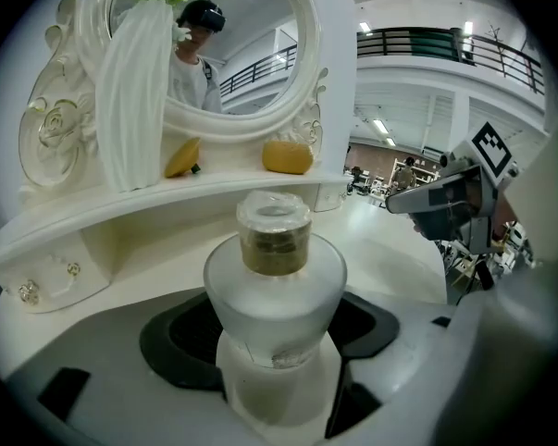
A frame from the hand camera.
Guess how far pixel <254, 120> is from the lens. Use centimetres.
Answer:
roughly 22.5 cm
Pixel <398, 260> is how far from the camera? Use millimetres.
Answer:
roughly 201 mm
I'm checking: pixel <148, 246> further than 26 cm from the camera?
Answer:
no
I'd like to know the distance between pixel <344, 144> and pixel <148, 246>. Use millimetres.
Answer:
roughly 791 mm
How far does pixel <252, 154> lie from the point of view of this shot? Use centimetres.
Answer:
roughly 25.4 cm
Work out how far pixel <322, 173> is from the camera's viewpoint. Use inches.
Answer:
roughly 13.7 in
